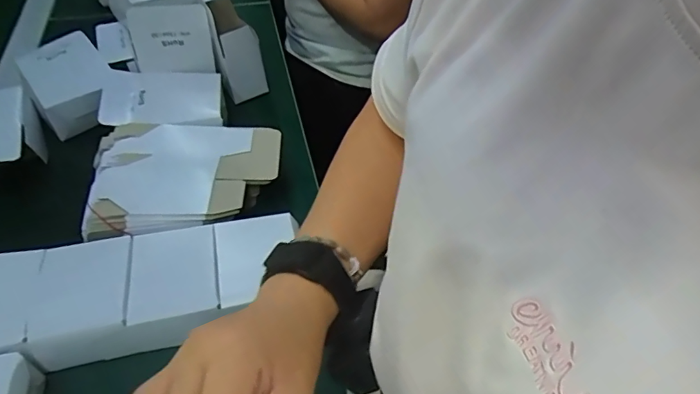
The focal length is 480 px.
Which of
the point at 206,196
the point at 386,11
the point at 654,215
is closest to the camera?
the point at 654,215

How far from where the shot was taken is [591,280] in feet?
0.516

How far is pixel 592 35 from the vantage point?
6.43 inches

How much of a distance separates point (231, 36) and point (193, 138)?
6.13 inches

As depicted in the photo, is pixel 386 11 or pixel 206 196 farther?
pixel 386 11

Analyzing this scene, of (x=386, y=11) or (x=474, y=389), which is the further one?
(x=386, y=11)

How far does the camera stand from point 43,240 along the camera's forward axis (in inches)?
26.08

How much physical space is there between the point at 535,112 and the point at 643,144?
36mm

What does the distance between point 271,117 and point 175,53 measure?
16.8 cm

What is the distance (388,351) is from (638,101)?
0.537 ft

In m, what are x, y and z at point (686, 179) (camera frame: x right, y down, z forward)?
(0.098, -0.005, 0.140)

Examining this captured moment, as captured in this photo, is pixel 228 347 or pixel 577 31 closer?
pixel 577 31

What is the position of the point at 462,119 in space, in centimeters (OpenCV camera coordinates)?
(4.5, -3.1, 19.2)

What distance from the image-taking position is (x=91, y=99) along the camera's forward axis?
2.137ft

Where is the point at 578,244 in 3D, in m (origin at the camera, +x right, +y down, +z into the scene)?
(0.077, 0.016, 0.162)

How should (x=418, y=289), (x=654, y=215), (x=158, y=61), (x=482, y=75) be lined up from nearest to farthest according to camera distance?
(x=654, y=215)
(x=482, y=75)
(x=418, y=289)
(x=158, y=61)

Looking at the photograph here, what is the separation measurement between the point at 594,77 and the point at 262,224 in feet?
1.305

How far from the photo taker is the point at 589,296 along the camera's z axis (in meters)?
0.157

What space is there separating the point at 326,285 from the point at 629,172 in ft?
0.573

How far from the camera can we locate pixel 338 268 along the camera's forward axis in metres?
0.291

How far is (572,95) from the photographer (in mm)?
165

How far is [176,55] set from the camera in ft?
2.142

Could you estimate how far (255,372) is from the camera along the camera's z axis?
0.715 ft
